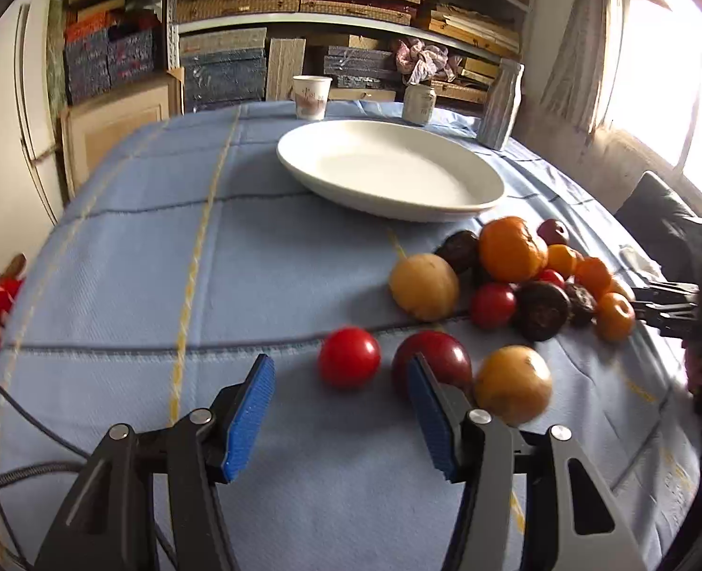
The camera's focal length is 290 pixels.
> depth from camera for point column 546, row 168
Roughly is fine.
491 mm
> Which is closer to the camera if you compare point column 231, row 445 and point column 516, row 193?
point column 231, row 445
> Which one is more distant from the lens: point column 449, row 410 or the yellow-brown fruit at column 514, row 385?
the yellow-brown fruit at column 514, row 385
